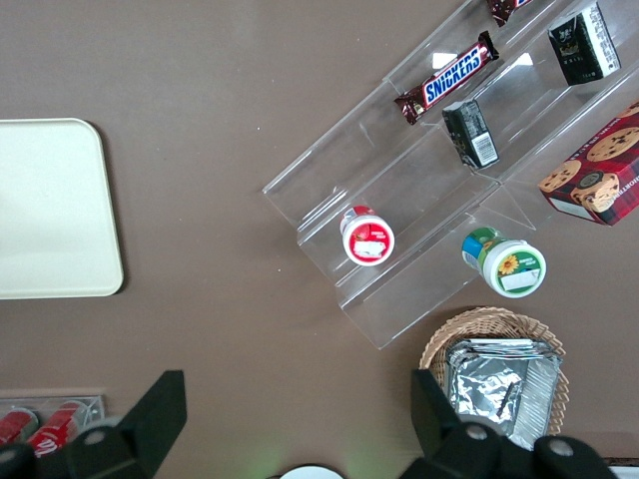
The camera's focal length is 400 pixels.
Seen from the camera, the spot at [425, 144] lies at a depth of 55.9 centimeters.
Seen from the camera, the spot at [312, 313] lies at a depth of 62.5 centimeters.
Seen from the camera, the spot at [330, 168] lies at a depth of 56.5 centimeters.
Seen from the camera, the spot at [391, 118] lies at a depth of 54.9 centimeters.
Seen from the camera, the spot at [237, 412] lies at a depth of 67.0 centimeters.
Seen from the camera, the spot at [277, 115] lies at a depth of 54.6 centimeters.
